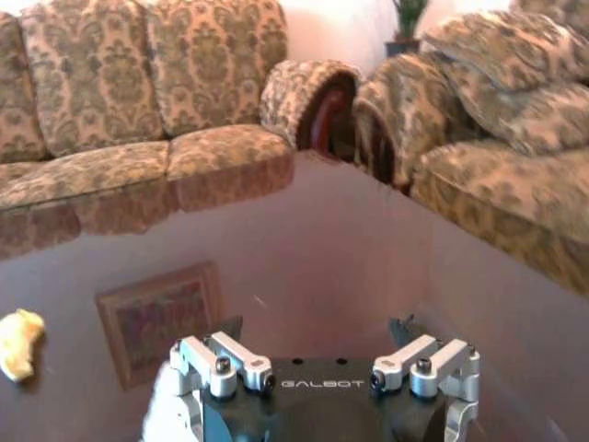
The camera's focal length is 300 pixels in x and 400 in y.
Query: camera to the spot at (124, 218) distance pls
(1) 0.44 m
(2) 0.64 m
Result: (2)
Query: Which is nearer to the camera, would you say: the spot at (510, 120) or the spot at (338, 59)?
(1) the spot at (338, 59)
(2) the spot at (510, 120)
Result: (2)
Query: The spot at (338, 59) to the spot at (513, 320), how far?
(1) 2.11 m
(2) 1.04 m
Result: (1)
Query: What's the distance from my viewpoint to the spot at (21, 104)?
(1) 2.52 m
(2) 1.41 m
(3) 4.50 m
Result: (2)
